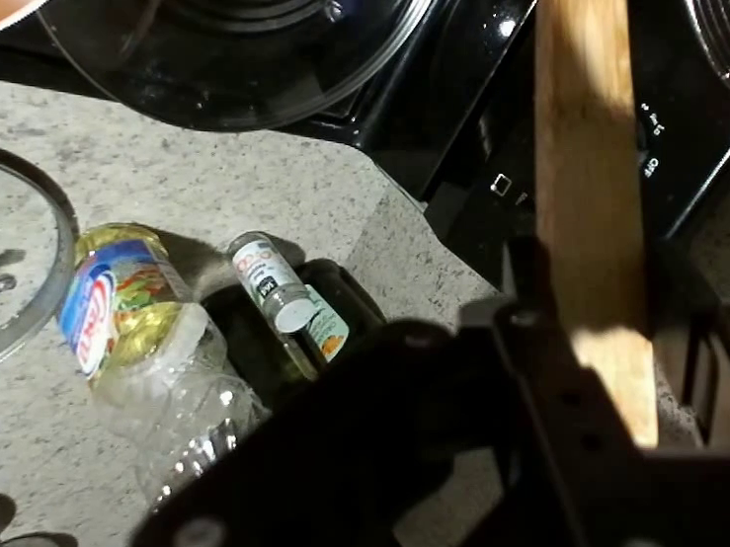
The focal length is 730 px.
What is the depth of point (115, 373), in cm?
53.2
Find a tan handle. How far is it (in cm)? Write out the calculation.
Position in the image: (587, 152)
Opposite edges: (536, 152), (634, 145)
Span in the image = √((634 − 536)² + (152 − 145)²) = 98 px
Actual span ≈ 2.4 cm
Distance from the camera = focal length × actual span / span in the image = 730 × 2.4 / 98 = 17.9 cm
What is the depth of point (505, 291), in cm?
14.7
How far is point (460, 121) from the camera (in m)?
0.591
